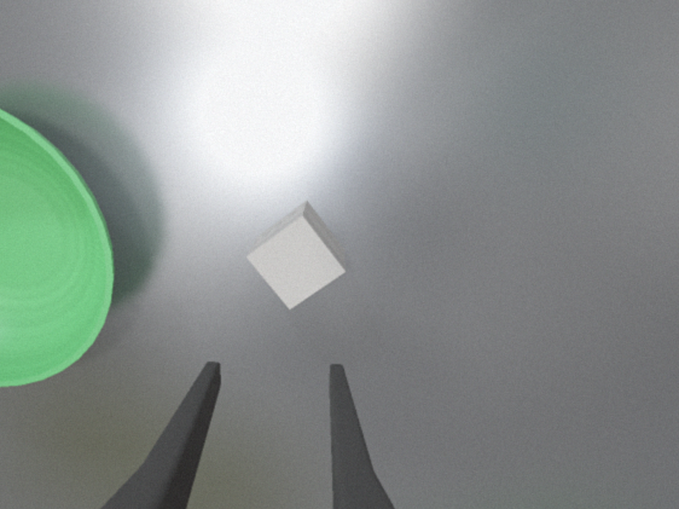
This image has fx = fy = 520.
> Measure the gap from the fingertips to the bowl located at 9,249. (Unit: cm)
approximately 20.5cm
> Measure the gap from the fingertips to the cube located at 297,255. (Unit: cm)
approximately 10.3cm
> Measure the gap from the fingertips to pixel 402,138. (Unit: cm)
approximately 15.1cm
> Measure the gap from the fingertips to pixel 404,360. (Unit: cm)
approximately 16.3cm
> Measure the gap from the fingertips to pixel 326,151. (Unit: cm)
approximately 14.2cm
